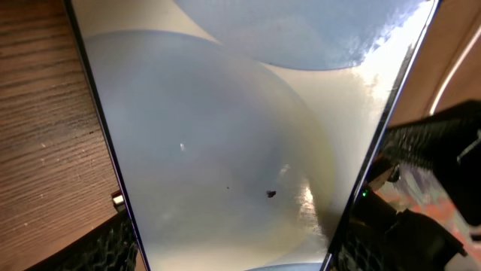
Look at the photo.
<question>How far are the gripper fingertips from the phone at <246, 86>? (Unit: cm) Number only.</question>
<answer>5.8</answer>
